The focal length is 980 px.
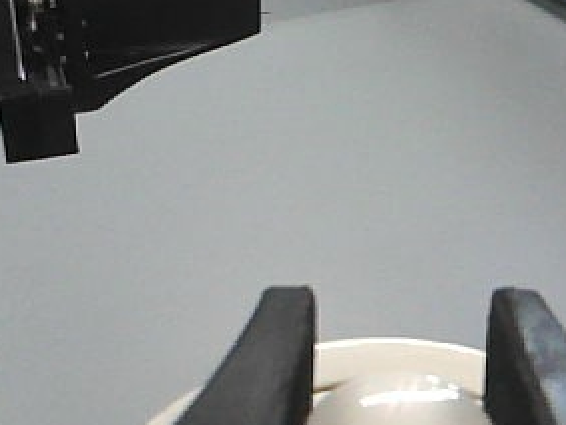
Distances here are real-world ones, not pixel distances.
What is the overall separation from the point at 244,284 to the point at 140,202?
411 millimetres

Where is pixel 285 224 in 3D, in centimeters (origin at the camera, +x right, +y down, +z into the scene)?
(0.5, 2.5, 206.9)

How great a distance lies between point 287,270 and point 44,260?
47.6 centimetres

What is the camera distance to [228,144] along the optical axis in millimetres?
2402

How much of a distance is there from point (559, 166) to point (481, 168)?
0.180 metres

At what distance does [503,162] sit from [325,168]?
0.414 metres

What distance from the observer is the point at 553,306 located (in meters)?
1.772

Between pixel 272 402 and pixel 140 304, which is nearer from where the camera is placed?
pixel 272 402

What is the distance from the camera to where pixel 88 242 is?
2.055 meters

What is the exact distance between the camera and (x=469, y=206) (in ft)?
6.867

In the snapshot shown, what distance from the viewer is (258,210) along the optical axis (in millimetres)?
2124

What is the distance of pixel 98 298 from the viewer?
6.194ft

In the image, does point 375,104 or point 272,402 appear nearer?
point 272,402

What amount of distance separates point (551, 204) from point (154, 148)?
3.122 feet

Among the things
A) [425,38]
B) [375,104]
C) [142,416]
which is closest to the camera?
[142,416]

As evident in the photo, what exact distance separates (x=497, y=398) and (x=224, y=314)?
5.630 ft

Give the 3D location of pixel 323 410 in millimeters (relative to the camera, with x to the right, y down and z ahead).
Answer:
(5, 22, 115)

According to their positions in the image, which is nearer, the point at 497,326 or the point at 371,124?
the point at 497,326

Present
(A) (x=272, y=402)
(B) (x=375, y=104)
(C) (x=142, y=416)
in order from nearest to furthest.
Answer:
(A) (x=272, y=402), (C) (x=142, y=416), (B) (x=375, y=104)

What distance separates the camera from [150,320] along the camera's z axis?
181.6cm

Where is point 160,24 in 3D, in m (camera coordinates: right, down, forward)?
(-0.042, -0.065, 0.342)

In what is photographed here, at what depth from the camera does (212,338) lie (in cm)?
175.7

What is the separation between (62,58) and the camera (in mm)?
329
